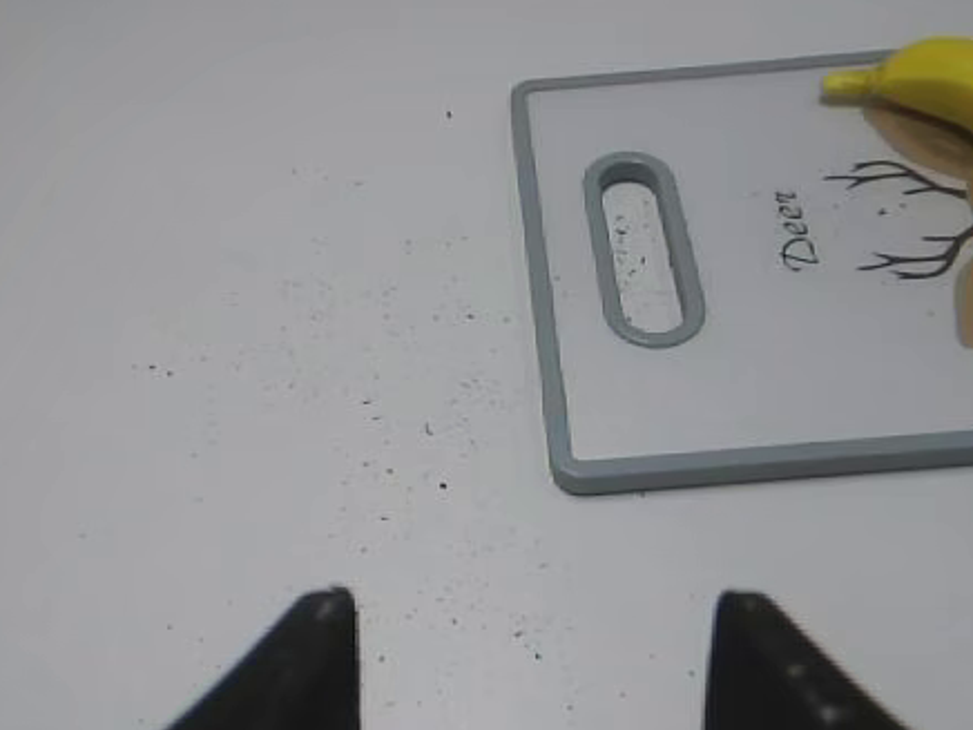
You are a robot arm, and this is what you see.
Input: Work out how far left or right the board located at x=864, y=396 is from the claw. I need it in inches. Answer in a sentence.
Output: In the left-right direction, the board located at x=864, y=396 is displaced from the claw by 4.8 inches right.
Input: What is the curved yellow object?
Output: It looks like a banana, possibly a toy one.
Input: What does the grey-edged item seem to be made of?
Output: Plastic
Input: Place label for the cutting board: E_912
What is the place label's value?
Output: E_912
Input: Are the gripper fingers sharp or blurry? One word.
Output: Blurry
